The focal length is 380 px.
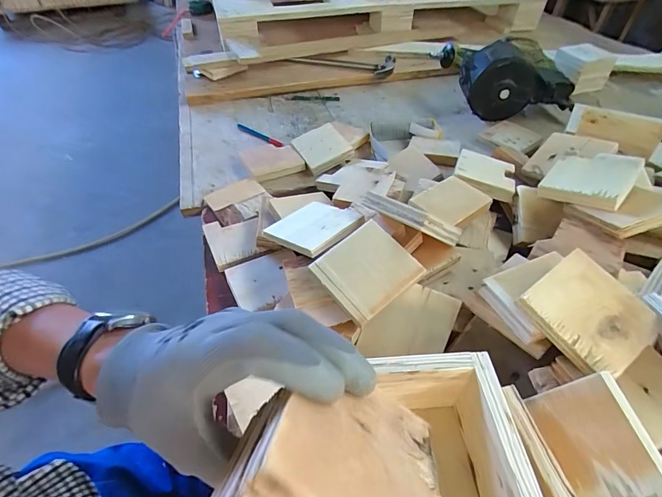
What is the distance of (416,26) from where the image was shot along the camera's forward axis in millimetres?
1043

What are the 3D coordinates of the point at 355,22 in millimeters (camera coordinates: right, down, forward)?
(65, -602, 1011)

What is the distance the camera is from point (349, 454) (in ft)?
0.563

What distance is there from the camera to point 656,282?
1.178 feet

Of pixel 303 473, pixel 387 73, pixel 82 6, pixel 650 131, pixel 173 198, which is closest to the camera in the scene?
pixel 303 473

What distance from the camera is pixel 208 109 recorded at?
0.782 metres

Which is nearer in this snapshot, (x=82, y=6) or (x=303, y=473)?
(x=303, y=473)

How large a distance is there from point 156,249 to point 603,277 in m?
1.487

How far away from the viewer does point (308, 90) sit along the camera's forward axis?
0.858m

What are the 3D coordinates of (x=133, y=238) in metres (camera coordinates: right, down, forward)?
(-0.771, -0.037, 1.485)

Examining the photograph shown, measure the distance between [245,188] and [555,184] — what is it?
0.441 metres

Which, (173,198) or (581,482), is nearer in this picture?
(581,482)

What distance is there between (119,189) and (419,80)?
53.22 inches

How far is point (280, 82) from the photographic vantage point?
0.851 meters

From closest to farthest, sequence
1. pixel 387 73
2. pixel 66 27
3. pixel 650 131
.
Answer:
pixel 650 131
pixel 387 73
pixel 66 27

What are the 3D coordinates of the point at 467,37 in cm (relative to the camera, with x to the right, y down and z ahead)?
(38.5, -59.4, 106.0)

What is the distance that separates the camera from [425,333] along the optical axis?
0.392 m

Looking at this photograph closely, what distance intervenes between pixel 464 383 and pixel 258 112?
66.7 cm

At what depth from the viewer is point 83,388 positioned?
0.815 ft

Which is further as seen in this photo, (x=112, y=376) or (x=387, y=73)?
(x=387, y=73)

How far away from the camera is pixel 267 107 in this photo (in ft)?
2.622

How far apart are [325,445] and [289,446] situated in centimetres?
2.0

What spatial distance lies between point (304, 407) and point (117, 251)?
1.541 meters
